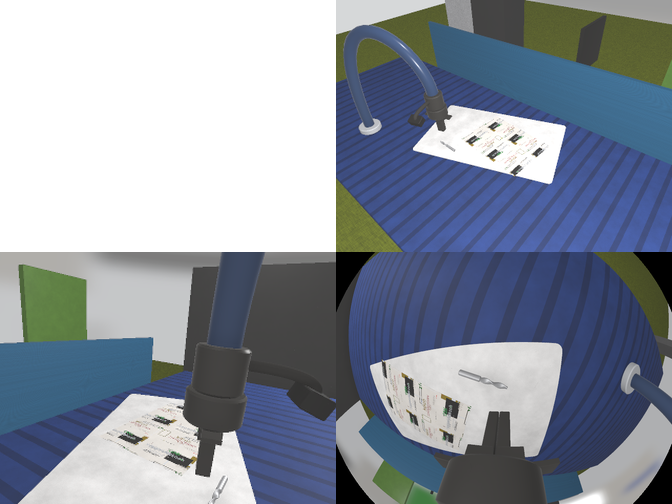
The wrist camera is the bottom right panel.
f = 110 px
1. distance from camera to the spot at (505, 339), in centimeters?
16.3
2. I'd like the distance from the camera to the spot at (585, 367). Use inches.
6.9
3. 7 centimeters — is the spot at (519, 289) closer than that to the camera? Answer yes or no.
No
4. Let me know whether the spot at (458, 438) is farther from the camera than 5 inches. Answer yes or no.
Yes
